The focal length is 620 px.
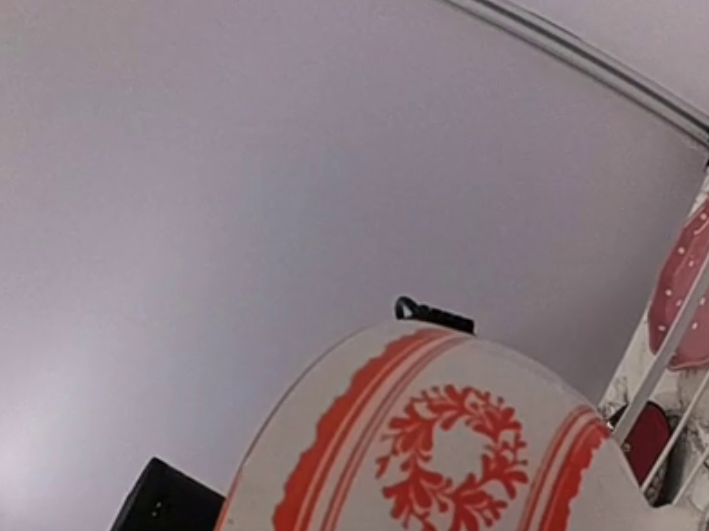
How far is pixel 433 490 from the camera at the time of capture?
77 millimetres

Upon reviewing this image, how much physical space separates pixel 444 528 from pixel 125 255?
72.5 cm

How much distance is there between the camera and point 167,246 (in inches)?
28.86

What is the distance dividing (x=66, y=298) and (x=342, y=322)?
35.8cm

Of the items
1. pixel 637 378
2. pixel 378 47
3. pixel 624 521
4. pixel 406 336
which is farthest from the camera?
pixel 378 47

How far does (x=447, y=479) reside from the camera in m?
0.078

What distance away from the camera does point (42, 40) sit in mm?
721

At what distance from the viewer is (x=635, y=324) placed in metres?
0.715

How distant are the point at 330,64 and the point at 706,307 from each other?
0.490m

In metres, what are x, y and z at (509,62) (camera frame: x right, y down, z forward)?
(0.180, -0.246, 0.703)

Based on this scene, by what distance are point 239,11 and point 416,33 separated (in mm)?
216

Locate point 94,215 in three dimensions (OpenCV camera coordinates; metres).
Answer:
(-0.324, -0.066, 0.734)

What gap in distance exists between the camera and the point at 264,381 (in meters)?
0.739

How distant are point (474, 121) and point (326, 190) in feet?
0.626

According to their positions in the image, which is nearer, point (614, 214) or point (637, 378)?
point (637, 378)

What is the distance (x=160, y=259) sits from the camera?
73.5cm

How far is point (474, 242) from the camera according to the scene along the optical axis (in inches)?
28.30

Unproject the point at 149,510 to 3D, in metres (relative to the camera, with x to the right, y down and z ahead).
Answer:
(-0.089, 0.101, 0.240)

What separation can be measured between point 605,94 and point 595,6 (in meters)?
0.152

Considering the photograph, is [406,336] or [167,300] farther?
[167,300]

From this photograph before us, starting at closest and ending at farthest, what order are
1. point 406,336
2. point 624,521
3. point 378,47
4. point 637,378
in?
point 624,521, point 406,336, point 637,378, point 378,47

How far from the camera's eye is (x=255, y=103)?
718mm

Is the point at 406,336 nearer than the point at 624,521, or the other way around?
the point at 624,521
